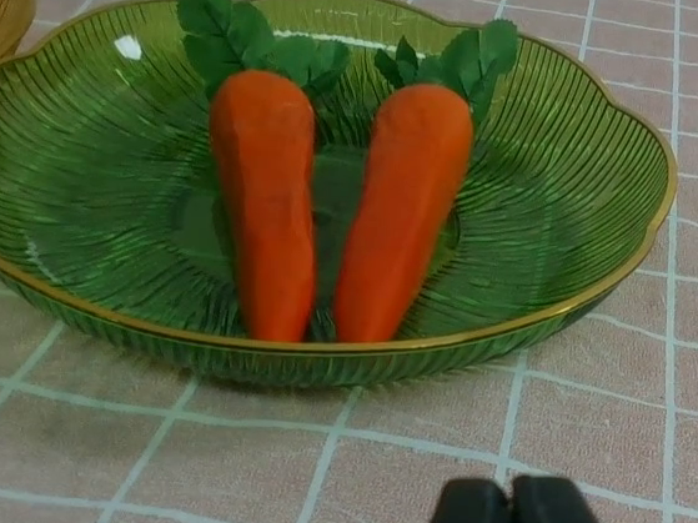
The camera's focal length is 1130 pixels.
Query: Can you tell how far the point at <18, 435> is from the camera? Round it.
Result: Approximately 32 cm.
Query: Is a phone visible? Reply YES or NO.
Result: NO.
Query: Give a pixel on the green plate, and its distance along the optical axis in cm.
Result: <598, 175>, 43 cm
